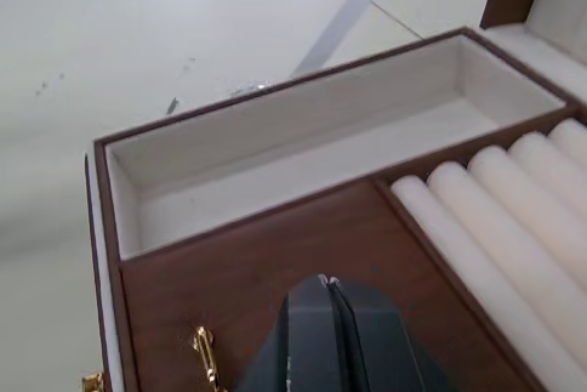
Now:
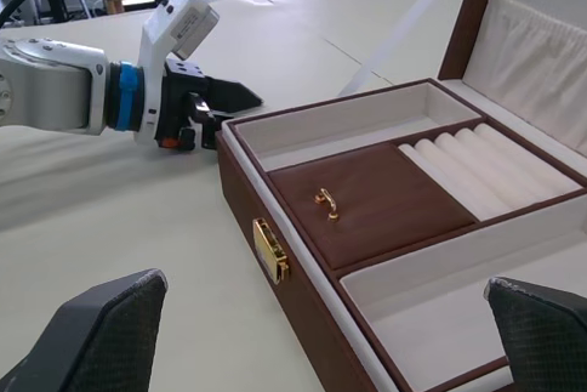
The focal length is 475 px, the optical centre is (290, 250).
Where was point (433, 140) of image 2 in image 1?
[467, 164]
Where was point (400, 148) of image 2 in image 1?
[398, 191]
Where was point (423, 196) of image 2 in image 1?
[435, 338]
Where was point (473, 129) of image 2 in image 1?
[549, 134]
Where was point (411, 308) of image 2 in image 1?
out of view
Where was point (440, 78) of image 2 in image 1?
[485, 24]
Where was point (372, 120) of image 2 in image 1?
[362, 111]
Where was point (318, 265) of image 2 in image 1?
out of view
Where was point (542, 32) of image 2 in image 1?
out of view
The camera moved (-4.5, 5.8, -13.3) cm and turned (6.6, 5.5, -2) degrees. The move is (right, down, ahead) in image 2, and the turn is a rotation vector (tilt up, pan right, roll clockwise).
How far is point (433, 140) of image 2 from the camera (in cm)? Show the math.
In image 1: (467, 164)
Lens distortion: small
Without the rotation = (467, 164) rotated by (-6.6, -5.5, 2) degrees = (417, 227)
Parallax in y = 227 - 140 = 87 px
Pixels from centre = 227 - 250 = -23 px
Depth = (focal length · move down - pixels from centre · move ahead) / parallax = (475 · 5.8 - (-23) · (-13.3)) / 87 = (2755 - 305.9) / 87 = 2449.1 / 87 = 28.2 cm
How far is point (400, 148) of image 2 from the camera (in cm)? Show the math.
In image 1: (398, 191)
Lens distortion: small
Without the rotation = (398, 191) rotated by (-6.6, -5.5, 2) degrees = (351, 249)
Parallax in y = 249 - 148 = 101 px
Pixels from centre = 249 - 250 = -1 px
Depth = (focal length · move down - pixels from centre · move ahead) / parallax = (475 · 5.8 - (-1) · (-13.3)) / 101 = (2755 - 13.3) / 101 = 2741.7 / 101 = 27.1 cm
